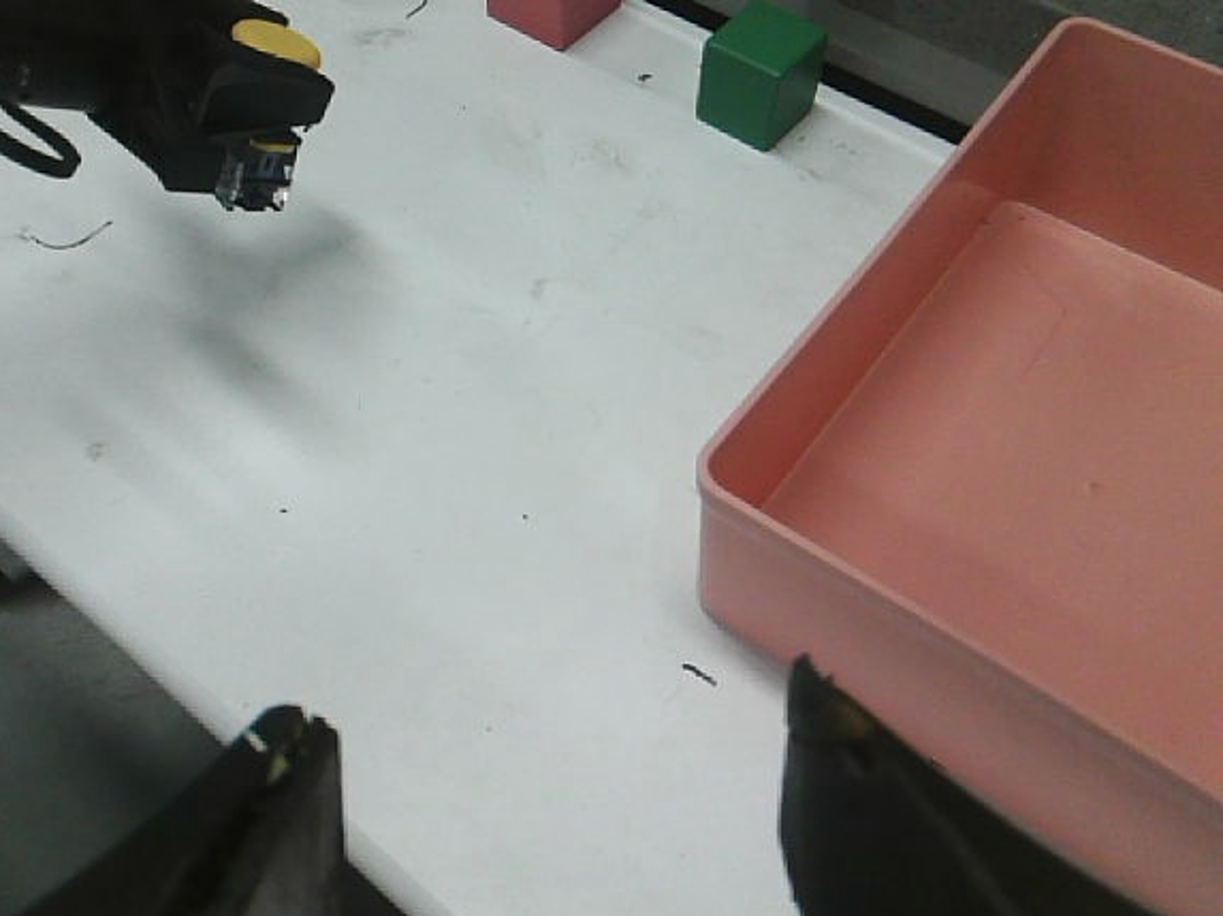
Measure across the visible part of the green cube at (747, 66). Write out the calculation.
Actual size ~ 6.7 cm
Endpoints: (705, 45), (812, 99)
Size in pixels = sqrt((812 - 705)**2 + (99 - 45)**2) = 120 px
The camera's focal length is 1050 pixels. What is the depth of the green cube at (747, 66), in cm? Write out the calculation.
Depth = focal length * actual size / size in pixels = 1050 * 6.7 / 120 = 58.6 cm
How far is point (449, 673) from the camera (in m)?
0.422
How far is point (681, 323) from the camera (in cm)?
51.8
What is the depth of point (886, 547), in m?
0.445
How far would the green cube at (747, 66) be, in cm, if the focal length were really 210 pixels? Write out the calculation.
Depth = focal length * actual size / size in pixels = 210 * 6.7 / 120 = 11.7 cm
